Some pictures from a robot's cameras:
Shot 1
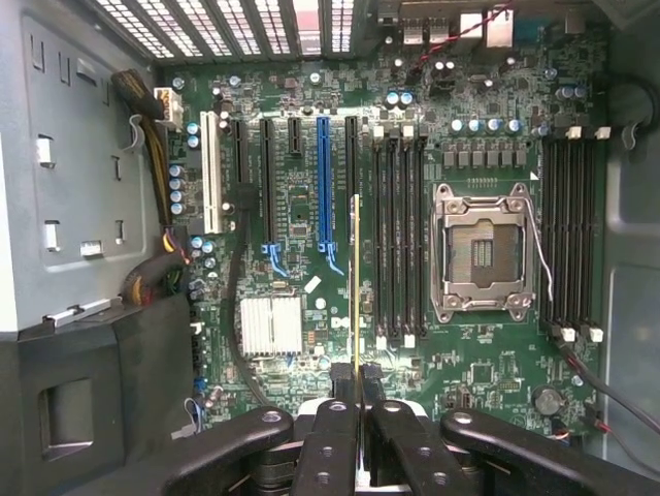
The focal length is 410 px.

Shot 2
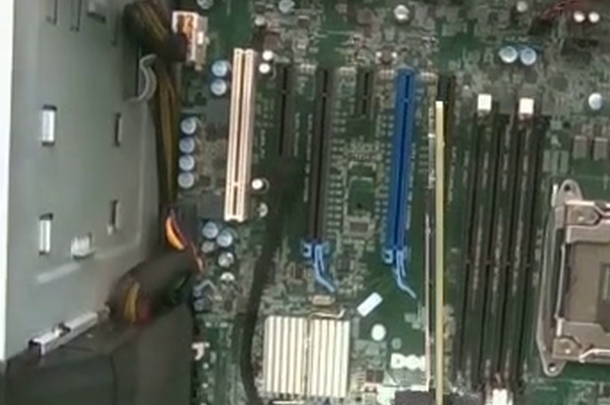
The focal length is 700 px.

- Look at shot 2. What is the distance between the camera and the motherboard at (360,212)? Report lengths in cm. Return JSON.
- {"result_cm": 36.5}
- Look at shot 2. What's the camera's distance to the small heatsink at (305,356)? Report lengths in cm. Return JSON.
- {"result_cm": 36.5}
